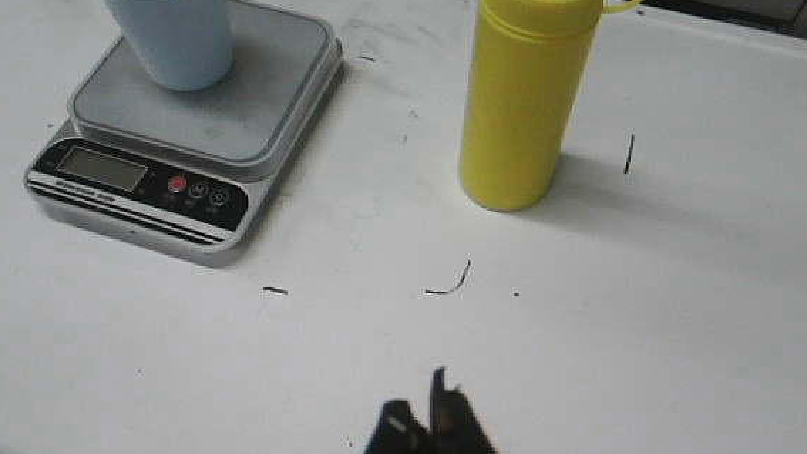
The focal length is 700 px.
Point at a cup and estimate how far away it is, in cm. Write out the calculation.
Location: (164, 7)
Edge pixels: (114, 18), (226, 1)
Apparent size = √((226 - 114)² + (18 - 1)²) = 113 px
Physical size ≈ 6.5 cm
Depth = focal length · physical size / apparent size = 700 · 6.5 / 113 = 40.3 cm
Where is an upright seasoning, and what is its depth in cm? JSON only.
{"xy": [528, 77], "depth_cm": 36.3}
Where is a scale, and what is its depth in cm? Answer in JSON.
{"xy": [192, 121], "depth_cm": 45.0}
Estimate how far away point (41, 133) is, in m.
0.490
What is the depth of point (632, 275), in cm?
44.1
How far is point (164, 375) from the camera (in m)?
0.395
